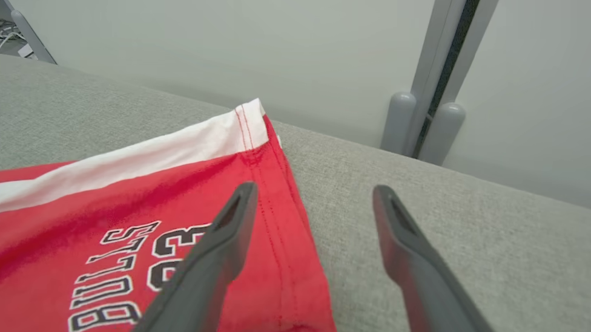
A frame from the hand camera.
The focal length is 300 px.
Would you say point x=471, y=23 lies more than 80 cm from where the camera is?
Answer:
No.
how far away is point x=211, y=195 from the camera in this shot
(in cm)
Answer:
Approximately 18.0 cm.
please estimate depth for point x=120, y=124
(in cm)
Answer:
Approximately 25.0 cm.
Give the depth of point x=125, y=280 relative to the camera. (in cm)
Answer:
Approximately 13.9 cm.
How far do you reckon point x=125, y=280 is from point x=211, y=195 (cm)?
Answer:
Approximately 6.1 cm.
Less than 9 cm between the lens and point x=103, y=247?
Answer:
No.
